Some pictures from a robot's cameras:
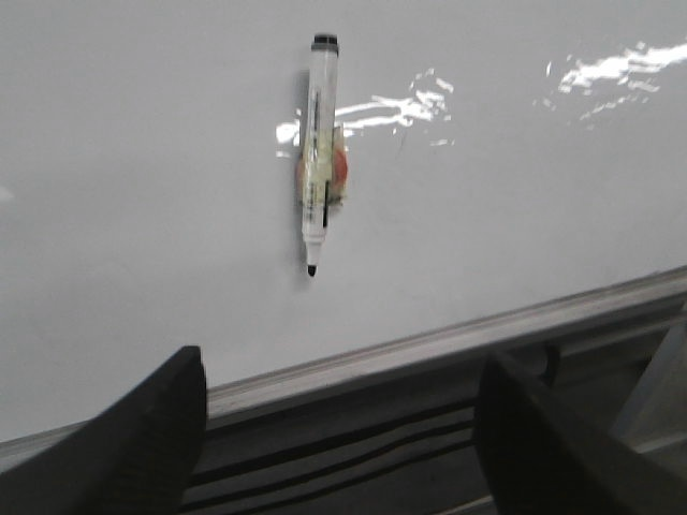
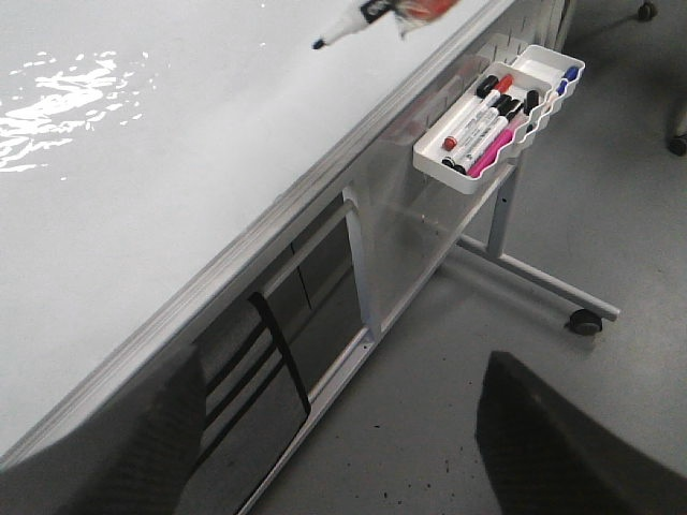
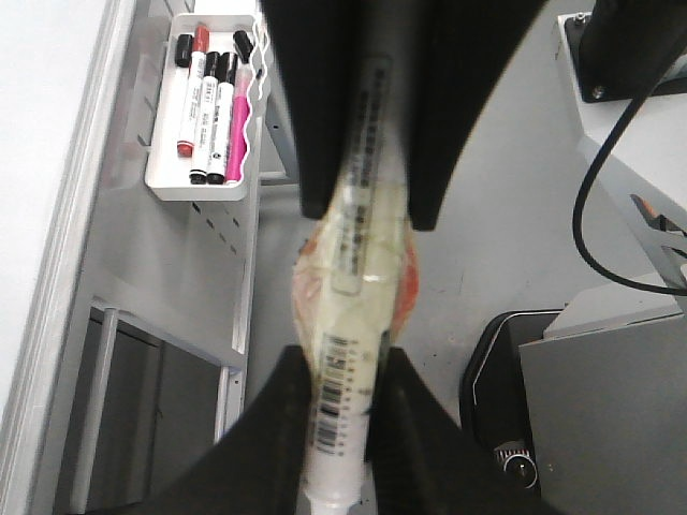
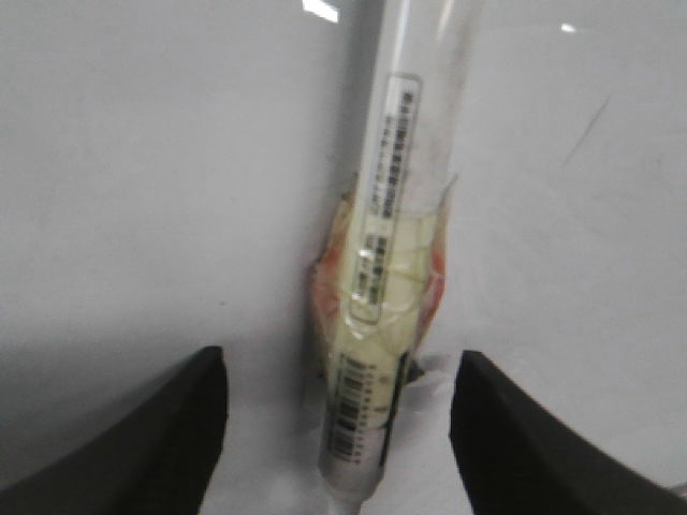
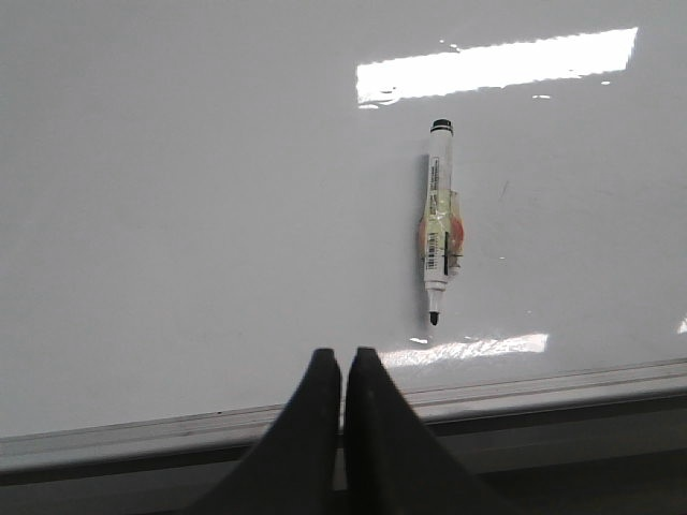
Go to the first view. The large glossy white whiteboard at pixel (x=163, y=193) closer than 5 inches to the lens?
No
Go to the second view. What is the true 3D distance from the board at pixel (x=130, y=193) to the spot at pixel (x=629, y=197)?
Straight line: 56.1 inches.
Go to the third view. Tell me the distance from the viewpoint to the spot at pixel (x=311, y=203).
Estimated at 4.0 inches.
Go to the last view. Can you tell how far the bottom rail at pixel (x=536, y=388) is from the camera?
Maybe 13.2 inches.
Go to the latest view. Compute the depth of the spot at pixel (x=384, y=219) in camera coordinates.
Roughly 14.4 inches from the viewpoint.
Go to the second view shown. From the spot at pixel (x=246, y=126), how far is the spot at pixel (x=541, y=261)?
Best guess: 44.4 inches.
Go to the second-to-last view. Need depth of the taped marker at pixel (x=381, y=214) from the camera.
Depth: 3.4 inches.
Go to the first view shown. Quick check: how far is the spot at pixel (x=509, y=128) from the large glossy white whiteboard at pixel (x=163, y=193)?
Around 8.5 inches, point to point.
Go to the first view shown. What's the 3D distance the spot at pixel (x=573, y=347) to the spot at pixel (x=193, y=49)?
My estimate is 15.4 inches.
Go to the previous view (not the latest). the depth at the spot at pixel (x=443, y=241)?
4.7 inches.
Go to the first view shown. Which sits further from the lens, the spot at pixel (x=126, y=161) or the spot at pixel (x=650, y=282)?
I'd go with the spot at pixel (x=650, y=282).
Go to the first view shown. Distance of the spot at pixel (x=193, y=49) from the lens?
Roughly 11.9 inches from the viewpoint.
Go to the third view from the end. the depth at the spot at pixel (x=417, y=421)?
About 3.3 inches.
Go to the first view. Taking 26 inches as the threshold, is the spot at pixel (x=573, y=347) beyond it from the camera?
No
